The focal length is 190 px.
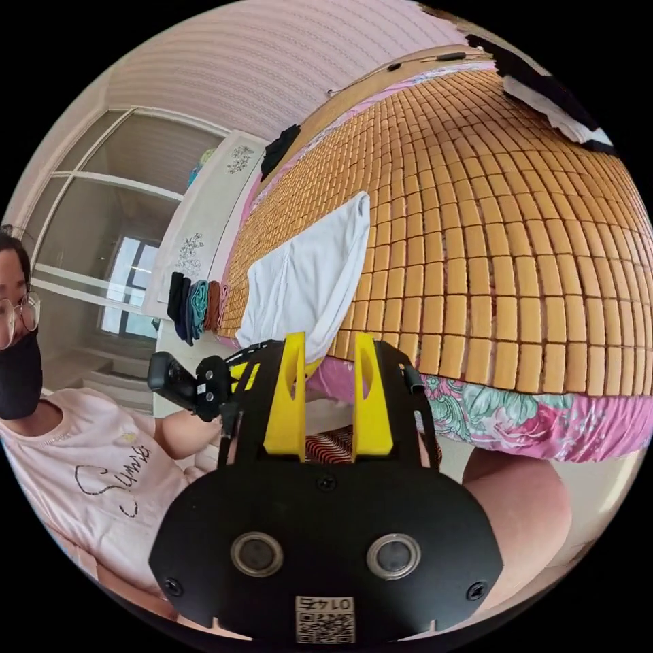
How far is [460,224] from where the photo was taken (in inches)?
6.72

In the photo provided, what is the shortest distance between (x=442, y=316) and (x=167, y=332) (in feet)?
5.632

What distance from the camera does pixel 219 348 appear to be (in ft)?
4.772

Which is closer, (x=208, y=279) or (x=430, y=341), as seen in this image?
(x=430, y=341)

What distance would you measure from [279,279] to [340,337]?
0.275 m

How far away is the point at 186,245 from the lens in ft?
3.684

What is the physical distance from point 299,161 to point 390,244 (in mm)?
859

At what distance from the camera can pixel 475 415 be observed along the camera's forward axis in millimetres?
142

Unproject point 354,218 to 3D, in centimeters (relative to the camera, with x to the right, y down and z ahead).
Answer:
(4.4, -18.6, 27.6)

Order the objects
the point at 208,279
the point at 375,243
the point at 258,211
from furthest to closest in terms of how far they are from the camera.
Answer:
the point at 208,279 > the point at 258,211 > the point at 375,243

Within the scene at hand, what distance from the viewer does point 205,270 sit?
1.230 metres

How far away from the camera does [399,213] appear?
0.786ft

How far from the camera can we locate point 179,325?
0.899 meters

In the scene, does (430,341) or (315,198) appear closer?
(430,341)

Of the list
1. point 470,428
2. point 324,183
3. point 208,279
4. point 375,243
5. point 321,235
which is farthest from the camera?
point 208,279

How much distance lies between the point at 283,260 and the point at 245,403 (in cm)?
46.4

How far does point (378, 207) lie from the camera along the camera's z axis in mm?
270

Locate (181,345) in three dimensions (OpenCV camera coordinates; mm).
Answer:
(-1169, 107, 1267)

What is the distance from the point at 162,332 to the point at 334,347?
1.578 metres

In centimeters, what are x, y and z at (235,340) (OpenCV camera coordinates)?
(-36.2, 3.1, 70.0)

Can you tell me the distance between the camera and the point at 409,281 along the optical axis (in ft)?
0.706

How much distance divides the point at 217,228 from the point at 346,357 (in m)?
1.590

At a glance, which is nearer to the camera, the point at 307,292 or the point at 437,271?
the point at 437,271
